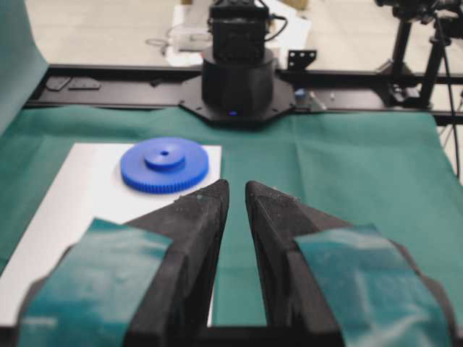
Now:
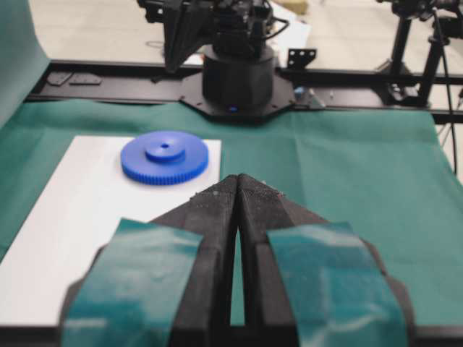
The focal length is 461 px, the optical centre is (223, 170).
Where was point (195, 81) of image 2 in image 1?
[195, 84]
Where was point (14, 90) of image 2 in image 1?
[13, 97]
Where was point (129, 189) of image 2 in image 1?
[128, 198]
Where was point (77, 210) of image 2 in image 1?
[77, 221]
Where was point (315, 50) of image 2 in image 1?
[315, 51]
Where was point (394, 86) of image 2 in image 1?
[395, 86]
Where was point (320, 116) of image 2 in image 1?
[321, 120]
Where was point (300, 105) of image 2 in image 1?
[301, 108]
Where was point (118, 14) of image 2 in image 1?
[117, 13]
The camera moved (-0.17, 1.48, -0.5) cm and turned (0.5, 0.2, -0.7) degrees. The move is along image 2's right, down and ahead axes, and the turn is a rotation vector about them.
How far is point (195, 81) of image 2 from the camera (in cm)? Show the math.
Match in image 1: (195, 84)
Lens distortion: small
Without the rotation = (195, 84) rotated by (-0.5, -0.2, 0.7) degrees = (194, 88)
Disparity in y = 88 - 81 = 7 px, too small to triangulate
Depth ≈ 83.2 cm
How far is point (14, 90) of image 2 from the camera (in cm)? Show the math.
Match in image 1: (13, 97)
Lens distortion: small
Without the rotation = (13, 97) rotated by (-0.5, -0.2, 0.7) degrees = (12, 98)
Disparity in y = 98 - 90 = 8 px, too small to triangulate
Depth ≈ 74.6 cm
